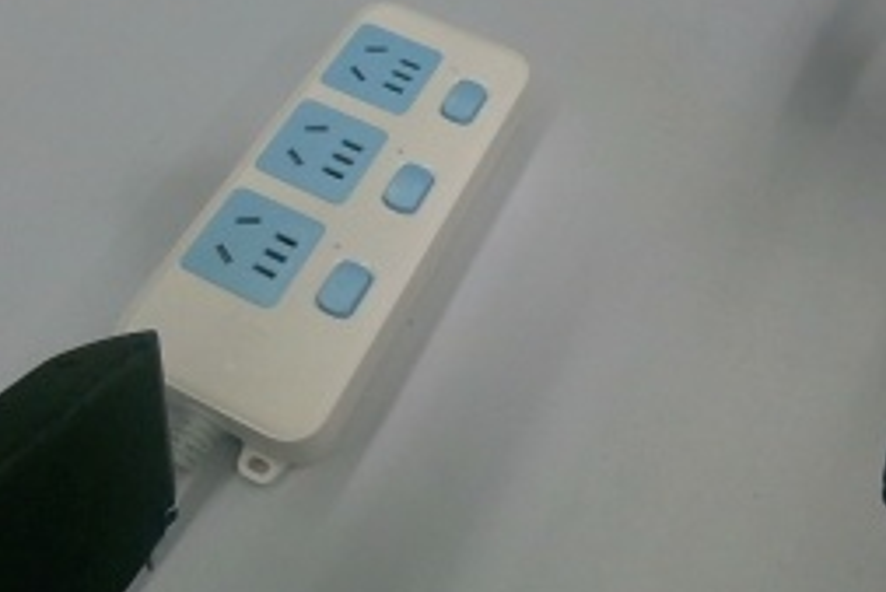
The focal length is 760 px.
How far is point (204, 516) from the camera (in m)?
0.231
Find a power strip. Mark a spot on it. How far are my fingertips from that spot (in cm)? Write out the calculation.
Where the fingertips would meet: at (523, 359), depth: about 11.4 cm
Power strip: at (274, 299), depth: about 23.1 cm
Forward = object depth - fingertip depth = 23.1 - 11.4 = 11.7 cm
Right of the fingertips: about -6.5 cm
Down from the fingertips: about -1.0 cm
Total distance = sqrt(forward^2 + right^2 + down^2) = sqrt(11.7^2 + (-6.5)^2 + (-1.0)^2) = 13.4 cm
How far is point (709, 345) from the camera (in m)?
0.266
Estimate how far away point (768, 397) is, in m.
0.259
